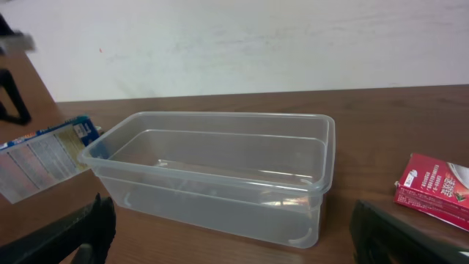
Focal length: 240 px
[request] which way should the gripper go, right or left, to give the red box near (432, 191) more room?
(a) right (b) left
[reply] (b) left
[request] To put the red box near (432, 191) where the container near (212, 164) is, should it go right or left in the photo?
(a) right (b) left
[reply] (b) left
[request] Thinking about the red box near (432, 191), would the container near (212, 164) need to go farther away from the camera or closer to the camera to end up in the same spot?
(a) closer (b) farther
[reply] (a) closer
